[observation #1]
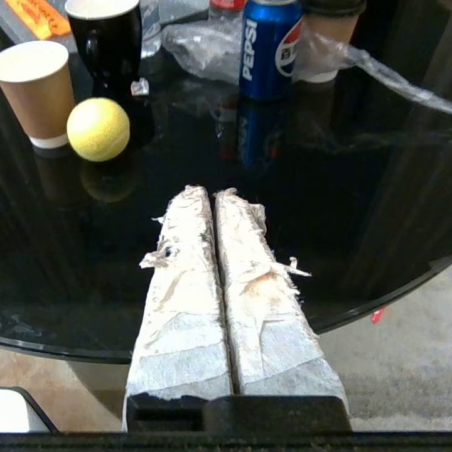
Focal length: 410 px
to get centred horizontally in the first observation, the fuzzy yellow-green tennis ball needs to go right.
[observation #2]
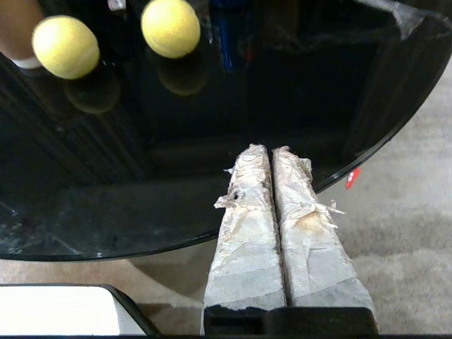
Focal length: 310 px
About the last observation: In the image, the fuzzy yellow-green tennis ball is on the left.
